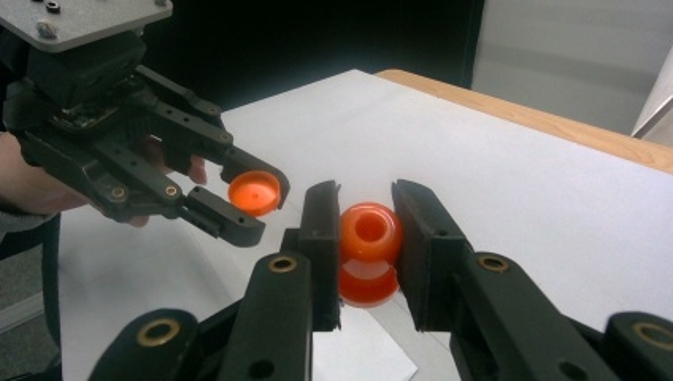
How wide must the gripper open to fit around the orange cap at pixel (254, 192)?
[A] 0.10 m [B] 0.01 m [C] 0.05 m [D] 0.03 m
D
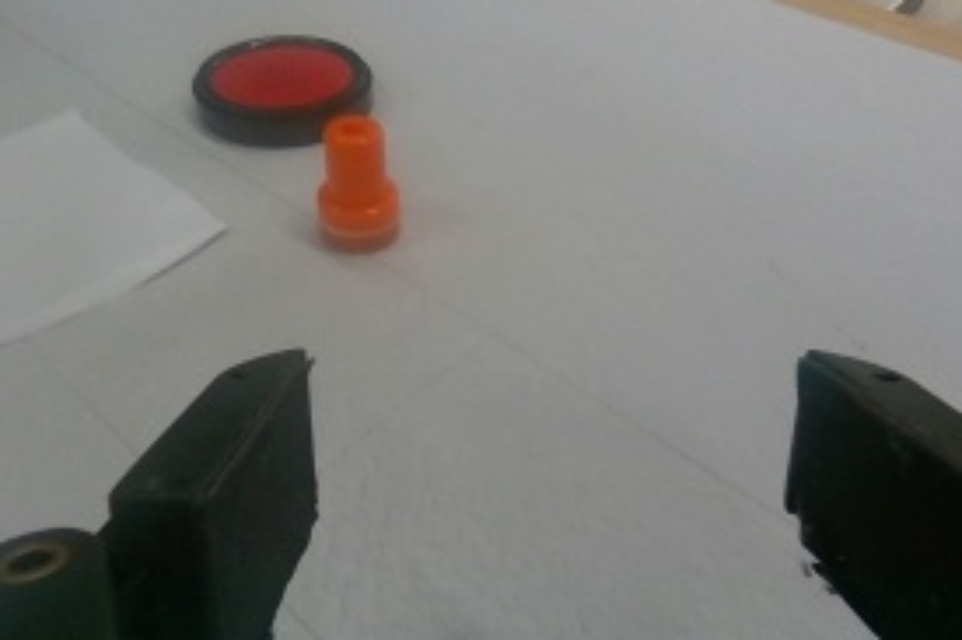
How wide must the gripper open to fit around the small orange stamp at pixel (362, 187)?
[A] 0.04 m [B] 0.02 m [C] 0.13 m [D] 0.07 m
B
